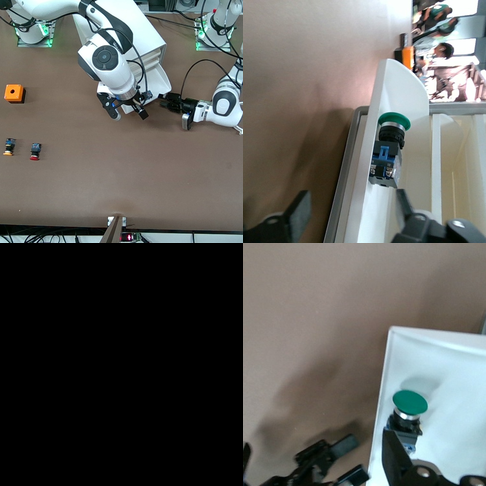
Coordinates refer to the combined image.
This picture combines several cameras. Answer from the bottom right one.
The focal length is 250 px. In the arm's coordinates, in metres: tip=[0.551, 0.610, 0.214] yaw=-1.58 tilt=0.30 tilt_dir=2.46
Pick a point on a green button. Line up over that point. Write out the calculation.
Green button: pixel (407, 412)
Spot straight below the gripper: (347, 334)
Error right in the image: about 0.077 m
Error up in the image: about -0.051 m
Image right, in the arm's axes = (cos(yaw), sin(yaw)) = (cos(-1.58), sin(-1.58)) = (-0.009, -1.000)
Image up, in the arm's axes = (-sin(yaw), cos(yaw)) = (1.000, -0.009)
Move = error right * image right + error up * image up = 0.077 * (-0.009, -1.000) + (-0.051) * (1.000, -0.009) = (-0.052, -0.077) m
New position = tip + move = (0.551, 0.610) + (-0.052, -0.077) = (0.499, 0.533) m
Length of the move = sqrt((-0.052)^2 + (-0.077)^2) = 0.093 m
Lined up to begin with (within 0.02 m)? 0.093 >= 0.02, so no
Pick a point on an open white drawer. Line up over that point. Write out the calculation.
Open white drawer: pixel (456, 376)
Spot straight below the gripper: (347, 334)
Error right in the image: about 0.126 m
Error up in the image: about -0.013 m
Image right, in the arm's axes = (cos(yaw), sin(yaw)) = (cos(-1.58), sin(-1.58)) = (-0.009, -1.000)
Image up, in the arm's axes = (-sin(yaw), cos(yaw)) = (1.000, -0.009)
Move = error right * image right + error up * image up = 0.126 * (-0.009, -1.000) + (-0.013) * (1.000, -0.009) = (-0.014, -0.126) m
New position = tip + move = (0.551, 0.610) + (-0.014, -0.126) = (0.537, 0.484) m
Length of the move = sqrt((-0.014)^2 + (-0.126)^2) = 0.127 m
Lined up to begin with (within 0.02 m)? 0.127 >= 0.02, so no
